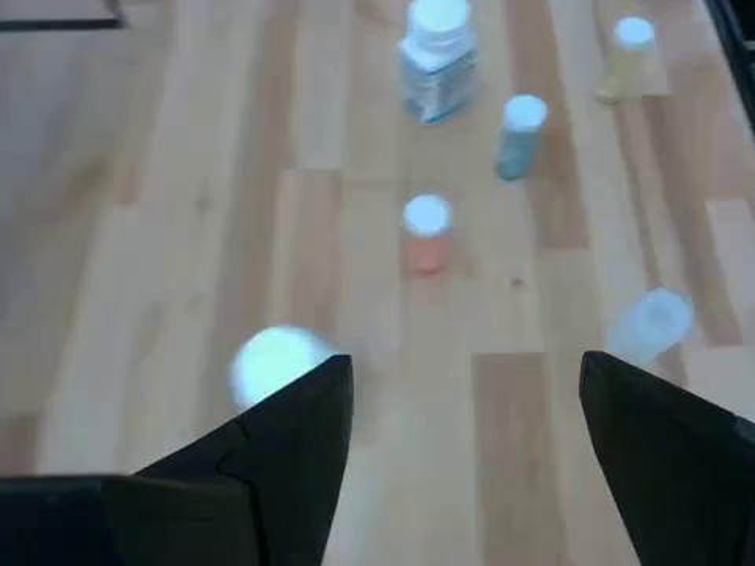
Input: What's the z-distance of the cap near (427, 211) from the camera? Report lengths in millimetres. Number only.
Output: 297
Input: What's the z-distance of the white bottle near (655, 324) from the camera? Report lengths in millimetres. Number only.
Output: 273
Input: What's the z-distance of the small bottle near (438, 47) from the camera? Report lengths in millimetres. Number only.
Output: 339
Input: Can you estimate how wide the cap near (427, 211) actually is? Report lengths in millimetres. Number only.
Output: 26
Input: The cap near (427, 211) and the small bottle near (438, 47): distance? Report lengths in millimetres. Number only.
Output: 124
